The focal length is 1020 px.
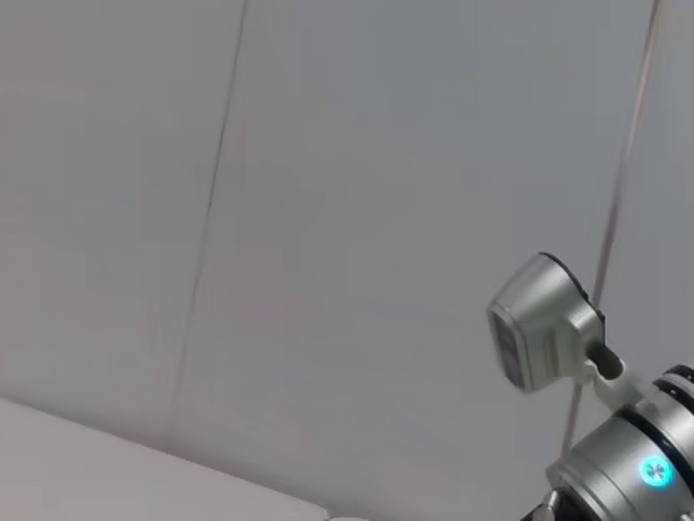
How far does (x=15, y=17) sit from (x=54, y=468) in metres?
0.484

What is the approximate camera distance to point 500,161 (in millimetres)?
838

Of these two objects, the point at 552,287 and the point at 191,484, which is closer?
the point at 552,287

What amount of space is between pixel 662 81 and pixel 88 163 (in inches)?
21.84

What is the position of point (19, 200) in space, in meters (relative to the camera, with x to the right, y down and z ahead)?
(-0.338, -0.062, 1.057)

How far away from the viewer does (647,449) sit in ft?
1.638

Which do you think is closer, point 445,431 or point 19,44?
point 445,431

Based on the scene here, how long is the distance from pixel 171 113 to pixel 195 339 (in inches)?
8.63

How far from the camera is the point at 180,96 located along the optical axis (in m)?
0.980

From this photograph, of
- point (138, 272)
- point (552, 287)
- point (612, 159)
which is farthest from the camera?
point (138, 272)

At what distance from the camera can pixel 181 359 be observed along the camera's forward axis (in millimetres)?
968

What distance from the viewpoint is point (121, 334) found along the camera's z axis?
100.0 centimetres

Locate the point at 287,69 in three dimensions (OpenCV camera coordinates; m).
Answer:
(-0.054, -0.174, 0.931)

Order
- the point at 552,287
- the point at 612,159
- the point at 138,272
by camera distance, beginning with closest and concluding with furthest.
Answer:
1. the point at 552,287
2. the point at 612,159
3. the point at 138,272

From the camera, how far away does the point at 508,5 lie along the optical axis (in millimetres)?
842

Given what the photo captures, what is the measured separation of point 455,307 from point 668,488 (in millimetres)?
370

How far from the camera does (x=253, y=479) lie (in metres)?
0.923

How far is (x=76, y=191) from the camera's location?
1029 millimetres

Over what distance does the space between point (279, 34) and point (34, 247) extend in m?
0.341

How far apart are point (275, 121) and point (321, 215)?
99 millimetres

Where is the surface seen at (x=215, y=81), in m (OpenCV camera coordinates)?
(-0.124, -0.169, 0.964)

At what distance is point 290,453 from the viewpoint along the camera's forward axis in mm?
912
